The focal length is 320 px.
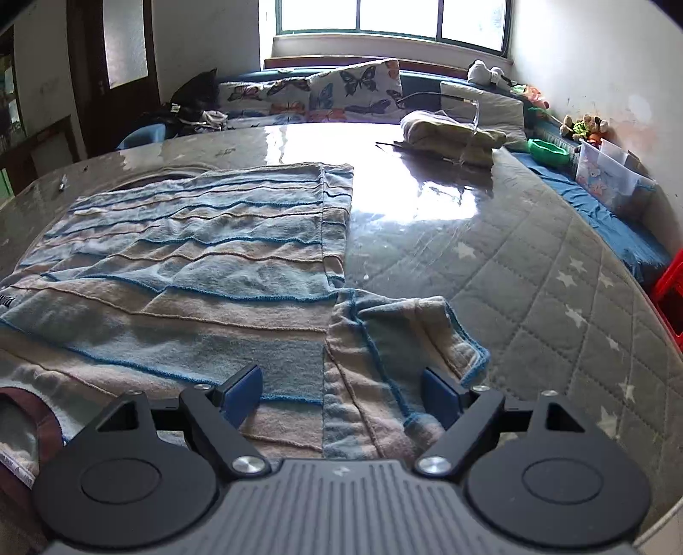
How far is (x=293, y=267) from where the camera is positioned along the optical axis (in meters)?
0.218

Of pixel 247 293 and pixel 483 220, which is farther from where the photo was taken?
pixel 483 220

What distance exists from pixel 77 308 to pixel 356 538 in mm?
252

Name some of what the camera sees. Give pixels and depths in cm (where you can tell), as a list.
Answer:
- red stool (672, 290)
- hanger (477, 114)
- grey quilted star-pattern table (534, 273): 23.8 cm
- folded-over sleeve (397, 341): 16.8 cm

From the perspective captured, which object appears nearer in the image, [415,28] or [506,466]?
[506,466]

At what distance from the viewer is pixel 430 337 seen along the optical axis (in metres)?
0.169

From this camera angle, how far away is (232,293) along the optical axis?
0.200m

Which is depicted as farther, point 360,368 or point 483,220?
point 483,220

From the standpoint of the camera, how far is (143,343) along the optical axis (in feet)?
0.559

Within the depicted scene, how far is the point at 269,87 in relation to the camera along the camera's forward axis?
1.563 metres

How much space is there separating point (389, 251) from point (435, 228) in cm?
6.1

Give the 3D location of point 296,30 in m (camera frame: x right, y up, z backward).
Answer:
(-0.381, 2.259, -1.970)

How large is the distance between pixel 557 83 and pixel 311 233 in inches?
98.42

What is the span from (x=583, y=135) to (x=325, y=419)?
209.3 centimetres

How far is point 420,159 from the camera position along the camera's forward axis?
0.422 metres

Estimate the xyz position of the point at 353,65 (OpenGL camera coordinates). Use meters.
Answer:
(0.072, 1.374, -1.534)

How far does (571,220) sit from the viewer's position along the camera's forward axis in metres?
0.320

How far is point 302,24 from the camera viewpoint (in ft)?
6.373
